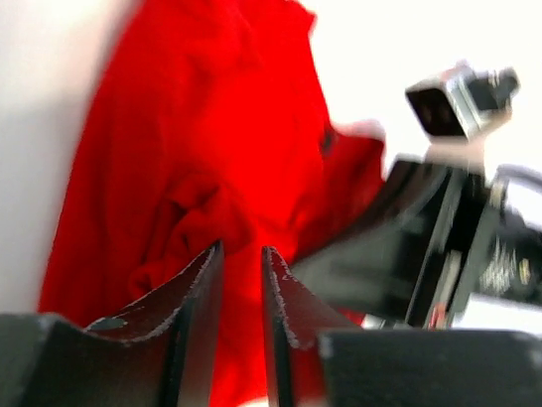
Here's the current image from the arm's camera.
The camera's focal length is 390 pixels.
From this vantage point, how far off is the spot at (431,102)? ~25.1 cm
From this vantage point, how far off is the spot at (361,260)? ~23.1 cm
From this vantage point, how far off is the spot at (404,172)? ~24.8 cm
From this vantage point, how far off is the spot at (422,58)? ~38.8 cm
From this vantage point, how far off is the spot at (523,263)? ~24.2 cm
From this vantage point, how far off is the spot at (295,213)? ~26.2 cm
